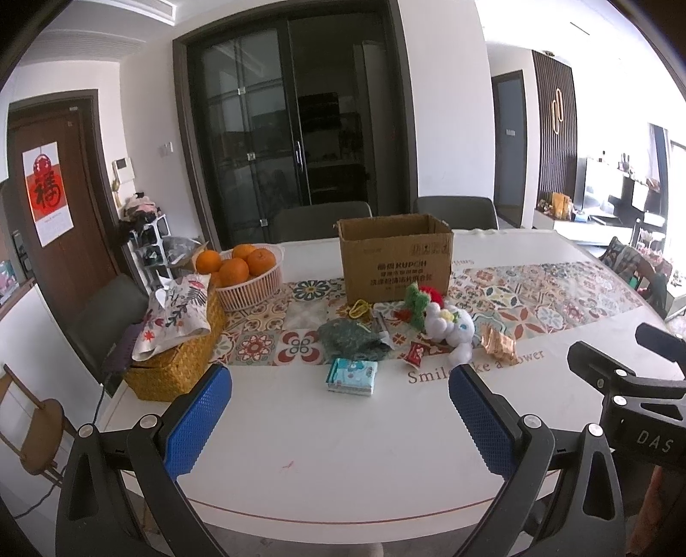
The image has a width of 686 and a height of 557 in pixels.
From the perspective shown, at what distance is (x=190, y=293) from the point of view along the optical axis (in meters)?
0.404

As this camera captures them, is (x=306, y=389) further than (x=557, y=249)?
No

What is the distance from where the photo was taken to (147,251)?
5.222 feet

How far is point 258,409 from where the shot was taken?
36.8 cm

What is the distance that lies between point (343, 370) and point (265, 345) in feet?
0.602

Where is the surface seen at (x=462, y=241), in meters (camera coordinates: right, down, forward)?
(0.411, -0.167, 0.810)

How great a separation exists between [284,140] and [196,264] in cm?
128.0

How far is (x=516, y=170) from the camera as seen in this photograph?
2815 mm

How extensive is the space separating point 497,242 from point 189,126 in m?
1.948

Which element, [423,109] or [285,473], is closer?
[285,473]

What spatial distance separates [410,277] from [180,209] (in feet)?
6.021

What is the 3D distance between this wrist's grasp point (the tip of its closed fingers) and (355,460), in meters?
0.242

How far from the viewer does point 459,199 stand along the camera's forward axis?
93.1cm

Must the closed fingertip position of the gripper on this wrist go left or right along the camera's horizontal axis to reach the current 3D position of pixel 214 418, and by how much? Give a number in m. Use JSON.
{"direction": "left", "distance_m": 0.050}

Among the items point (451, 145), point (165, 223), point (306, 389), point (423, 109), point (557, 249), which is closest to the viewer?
point (306, 389)

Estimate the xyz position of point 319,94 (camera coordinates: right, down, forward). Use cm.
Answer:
(-14.5, -136.8, 146.0)

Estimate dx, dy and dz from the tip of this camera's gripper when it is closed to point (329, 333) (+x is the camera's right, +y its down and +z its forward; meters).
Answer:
(-0.019, 0.040, 0.336)

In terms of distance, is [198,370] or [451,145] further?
[451,145]

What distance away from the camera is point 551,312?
461 mm

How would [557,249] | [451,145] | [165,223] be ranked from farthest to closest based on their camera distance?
1. [165,223]
2. [451,145]
3. [557,249]

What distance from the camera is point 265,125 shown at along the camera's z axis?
1.456 meters

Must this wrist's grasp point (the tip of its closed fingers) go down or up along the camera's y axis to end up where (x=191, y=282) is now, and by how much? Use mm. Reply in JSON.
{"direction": "up", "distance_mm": 52}

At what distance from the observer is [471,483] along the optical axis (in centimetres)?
23.2

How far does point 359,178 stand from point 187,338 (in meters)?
1.837

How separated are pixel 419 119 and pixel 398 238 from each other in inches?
52.72

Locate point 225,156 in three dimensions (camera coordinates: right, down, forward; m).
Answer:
(-0.810, -0.953, 1.561)

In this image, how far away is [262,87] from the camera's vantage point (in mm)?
1300
